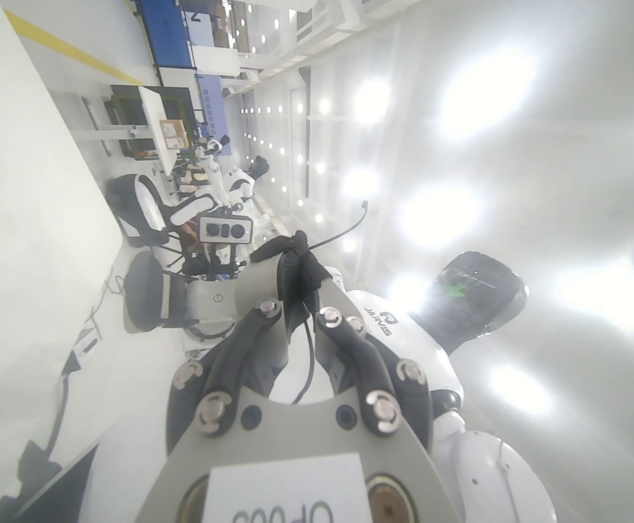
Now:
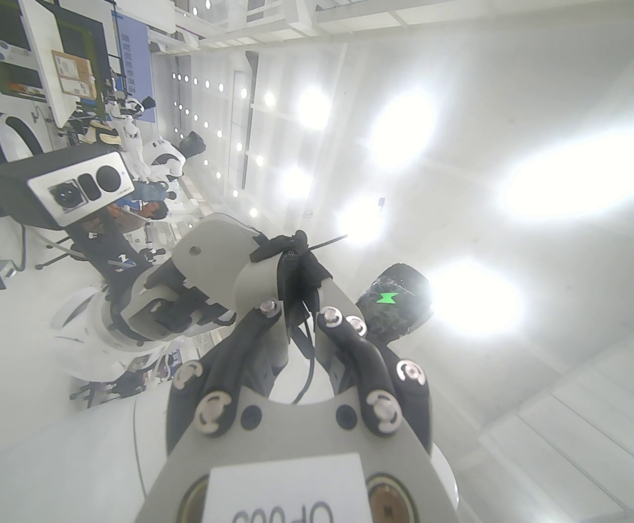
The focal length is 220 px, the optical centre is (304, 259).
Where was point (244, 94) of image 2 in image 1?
[301, 109]
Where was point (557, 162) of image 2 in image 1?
out of view
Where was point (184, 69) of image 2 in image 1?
[249, 102]
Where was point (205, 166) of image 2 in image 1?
[273, 183]
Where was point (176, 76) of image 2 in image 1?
[244, 111]
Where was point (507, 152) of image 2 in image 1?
out of view
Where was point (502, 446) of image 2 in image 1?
out of view
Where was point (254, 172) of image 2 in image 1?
[316, 180]
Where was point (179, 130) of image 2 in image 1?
[250, 156]
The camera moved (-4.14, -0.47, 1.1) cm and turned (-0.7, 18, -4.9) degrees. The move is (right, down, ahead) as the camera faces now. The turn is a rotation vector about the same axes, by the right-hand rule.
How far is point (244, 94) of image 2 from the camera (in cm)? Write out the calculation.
Same point in image 1: (301, 109)
Lens distortion: small
Corrected for the turn = (301, 109) rotated by (0.7, -18, 4.9) degrees = (243, 95)
Shift in x = 243 - 244 = -1 px, too small to triangulate
Depth by eye ≈ 522.4 cm
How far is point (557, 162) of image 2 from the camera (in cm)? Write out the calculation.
Same point in image 1: out of view, so can't triangulate
Depth by eye ≈ 139.9 cm
